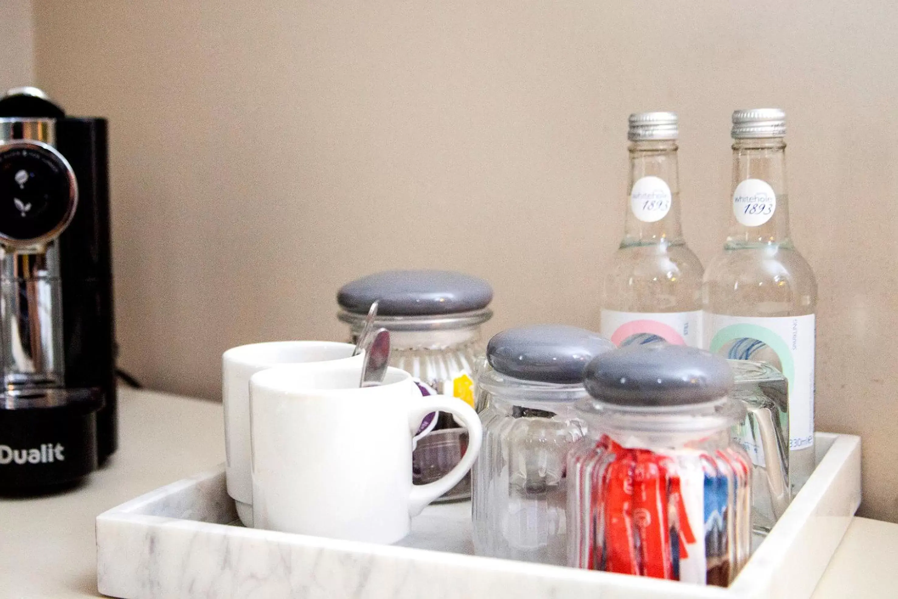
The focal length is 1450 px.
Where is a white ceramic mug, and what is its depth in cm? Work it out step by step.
Pixel: (343, 452)
Opposite edges: (253, 446), (476, 457)
Apparent size = √((476 − 253)² + (457 − 446)²) = 223 px
Real size ≈ 10.7 cm
Depth = focal length × real size / apparent size = 1450 × 10.7 / 223 = 69.6 cm
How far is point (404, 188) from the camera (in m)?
1.031
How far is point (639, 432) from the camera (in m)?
0.656
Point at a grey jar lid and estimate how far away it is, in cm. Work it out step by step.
Pixel: (416, 294)
Opposite edges: (337, 294), (491, 292)
Apparent size = √((491 − 337)² + (294 − 292)²) = 154 px
Real size ≈ 8.7 cm
Depth = focal length × real size / apparent size = 1450 × 8.7 / 154 = 81.9 cm
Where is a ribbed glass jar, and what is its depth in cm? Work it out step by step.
Pixel: (524, 468)
Opposite edges: (518, 558), (529, 382)
Apparent size = √((529 − 518)² + (558 − 382)²) = 176 px
Real size ≈ 8.9 cm
Depth = focal length × real size / apparent size = 1450 × 8.9 / 176 = 73.3 cm
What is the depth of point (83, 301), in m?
0.954
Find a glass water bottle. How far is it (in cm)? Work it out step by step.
Pixel: (764, 281)
Opposite edges: (745, 111), (794, 491)
Apparent size = √((794 − 745)² + (491 − 111)²) = 383 px
Real size ≈ 21.3 cm
Depth = focal length × real size / apparent size = 1450 × 21.3 / 383 = 80.6 cm
